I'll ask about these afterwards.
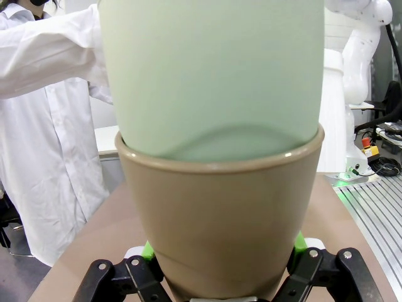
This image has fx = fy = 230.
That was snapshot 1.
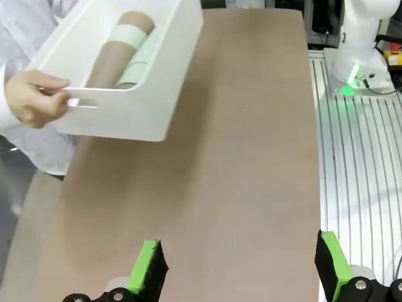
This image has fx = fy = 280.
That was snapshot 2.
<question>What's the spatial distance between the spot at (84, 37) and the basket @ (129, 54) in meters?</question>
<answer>0.132</answer>
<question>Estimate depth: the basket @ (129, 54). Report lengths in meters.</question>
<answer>0.482</answer>
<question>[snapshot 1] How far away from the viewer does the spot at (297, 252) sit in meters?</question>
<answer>0.096</answer>
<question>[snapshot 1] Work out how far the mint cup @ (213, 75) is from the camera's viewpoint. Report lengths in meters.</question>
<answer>0.053</answer>
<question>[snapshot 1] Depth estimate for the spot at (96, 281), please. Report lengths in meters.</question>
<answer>0.077</answer>
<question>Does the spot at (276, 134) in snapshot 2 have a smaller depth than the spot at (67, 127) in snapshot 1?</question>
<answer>no</answer>
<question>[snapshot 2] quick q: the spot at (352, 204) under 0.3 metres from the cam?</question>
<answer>no</answer>
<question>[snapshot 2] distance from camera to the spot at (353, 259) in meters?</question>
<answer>0.566</answer>
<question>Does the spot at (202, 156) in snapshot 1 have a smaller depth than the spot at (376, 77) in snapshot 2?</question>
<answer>yes</answer>
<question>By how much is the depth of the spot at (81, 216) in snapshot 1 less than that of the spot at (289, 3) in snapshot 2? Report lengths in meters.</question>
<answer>1.602</answer>
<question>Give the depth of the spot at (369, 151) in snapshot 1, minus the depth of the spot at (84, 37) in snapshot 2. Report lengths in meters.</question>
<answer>0.281</answer>
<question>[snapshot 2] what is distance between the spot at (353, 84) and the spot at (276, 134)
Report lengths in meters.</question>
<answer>0.435</answer>
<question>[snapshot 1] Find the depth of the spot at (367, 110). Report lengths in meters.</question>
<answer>1.936</answer>
